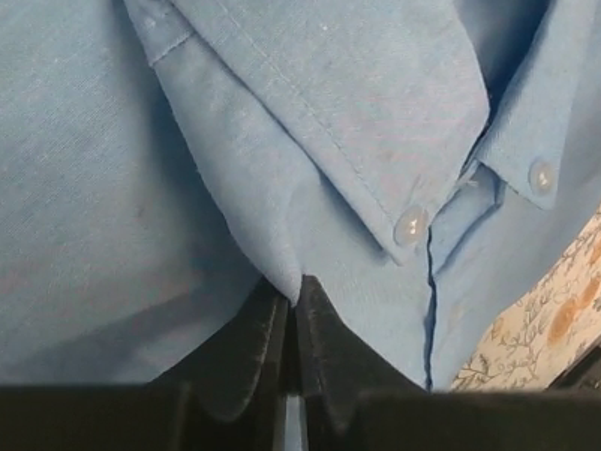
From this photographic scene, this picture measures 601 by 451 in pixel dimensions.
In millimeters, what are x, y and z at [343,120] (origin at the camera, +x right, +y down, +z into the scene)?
(9, -22, 121)

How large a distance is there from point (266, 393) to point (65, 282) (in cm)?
6.0

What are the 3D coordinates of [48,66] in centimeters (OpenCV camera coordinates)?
(-4.3, -2.7, 9.9)

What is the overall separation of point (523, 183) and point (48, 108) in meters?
0.14

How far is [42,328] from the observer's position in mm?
117

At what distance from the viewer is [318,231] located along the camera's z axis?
13.9cm

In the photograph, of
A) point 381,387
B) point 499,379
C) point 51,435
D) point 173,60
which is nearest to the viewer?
point 51,435

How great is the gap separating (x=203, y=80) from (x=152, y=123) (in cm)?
1.8

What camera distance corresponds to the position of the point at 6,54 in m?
0.10

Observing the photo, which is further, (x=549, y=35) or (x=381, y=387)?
(x=549, y=35)

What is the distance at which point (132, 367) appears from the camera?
136mm

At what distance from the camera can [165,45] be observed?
102 mm

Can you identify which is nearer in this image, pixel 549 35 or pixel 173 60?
pixel 173 60

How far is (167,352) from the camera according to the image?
140mm

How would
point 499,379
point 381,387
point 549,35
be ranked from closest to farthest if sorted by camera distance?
point 381,387 → point 549,35 → point 499,379

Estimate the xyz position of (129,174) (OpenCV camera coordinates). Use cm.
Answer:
(-3.4, -1.0, 11.7)

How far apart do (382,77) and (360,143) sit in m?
0.01

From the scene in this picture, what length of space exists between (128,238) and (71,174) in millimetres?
19

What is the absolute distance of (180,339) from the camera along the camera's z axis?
0.461ft

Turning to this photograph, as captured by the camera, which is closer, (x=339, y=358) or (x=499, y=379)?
(x=339, y=358)

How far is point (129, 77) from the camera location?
110 millimetres

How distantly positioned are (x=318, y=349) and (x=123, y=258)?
51mm

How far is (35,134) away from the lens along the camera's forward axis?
0.10 metres
